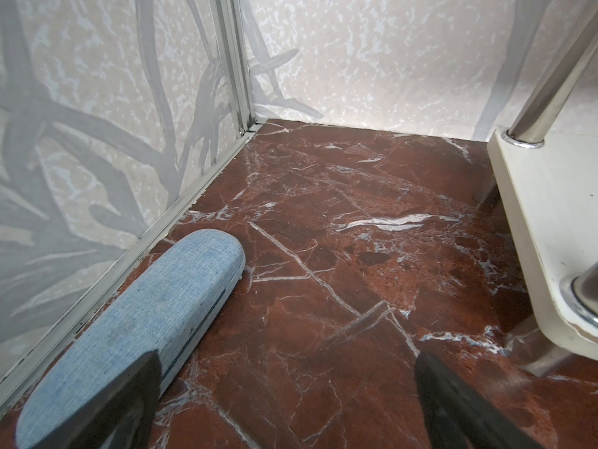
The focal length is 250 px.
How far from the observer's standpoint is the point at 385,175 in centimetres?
31.5

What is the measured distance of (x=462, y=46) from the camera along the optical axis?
1.096 feet

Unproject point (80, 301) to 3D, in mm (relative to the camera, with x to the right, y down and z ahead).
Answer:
(-236, 78, 264)

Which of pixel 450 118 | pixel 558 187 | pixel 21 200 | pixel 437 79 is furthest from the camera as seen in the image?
pixel 450 118

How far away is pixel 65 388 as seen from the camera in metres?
0.134

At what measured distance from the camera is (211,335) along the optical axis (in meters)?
0.188

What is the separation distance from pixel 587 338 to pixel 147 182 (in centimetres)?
39.9

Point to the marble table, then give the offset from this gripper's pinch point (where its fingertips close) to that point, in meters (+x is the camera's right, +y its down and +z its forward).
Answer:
(341, 233), offset (0.046, -0.042, 0.160)

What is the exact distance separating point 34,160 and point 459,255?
38.3cm

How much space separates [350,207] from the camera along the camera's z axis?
27.8 centimetres

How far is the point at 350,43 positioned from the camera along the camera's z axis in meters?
0.368

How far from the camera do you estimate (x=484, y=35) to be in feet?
1.052

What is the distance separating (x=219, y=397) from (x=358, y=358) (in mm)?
95

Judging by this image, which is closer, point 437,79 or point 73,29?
point 73,29

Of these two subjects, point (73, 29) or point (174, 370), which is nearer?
point (174, 370)

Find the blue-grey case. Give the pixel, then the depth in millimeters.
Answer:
(150,323), 156 millimeters

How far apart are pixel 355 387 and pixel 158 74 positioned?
1.226 feet

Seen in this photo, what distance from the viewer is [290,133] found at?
1.300 ft

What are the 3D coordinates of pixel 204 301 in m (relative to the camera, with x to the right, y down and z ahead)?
(-0.066, 0.050, 0.173)
